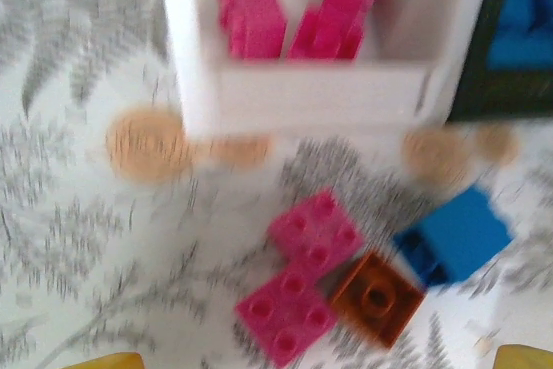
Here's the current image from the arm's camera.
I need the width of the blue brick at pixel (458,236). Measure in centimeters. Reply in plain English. Side to side, the width of the blue brick at pixel (458,236) is about 3.1 centimeters.
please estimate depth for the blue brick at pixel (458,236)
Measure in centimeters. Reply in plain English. Relative to the camera, the blue brick at pixel (458,236) sits at a depth of 17.1 centimeters.
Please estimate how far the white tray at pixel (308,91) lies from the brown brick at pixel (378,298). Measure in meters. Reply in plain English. The real-world distance between the white tray at pixel (308,91) and the brown brick at pixel (378,298) is approximately 0.092 meters.
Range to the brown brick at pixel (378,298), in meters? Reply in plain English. In camera coordinates, the brown brick at pixel (378,298) has a depth of 0.167 meters.
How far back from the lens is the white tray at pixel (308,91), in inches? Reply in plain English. Along the camera's viewing axis, the white tray at pixel (308,91) is 6.4 inches out.
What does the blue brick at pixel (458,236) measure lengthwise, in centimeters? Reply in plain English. The longest visible dimension of the blue brick at pixel (458,236) is 4.6 centimeters.
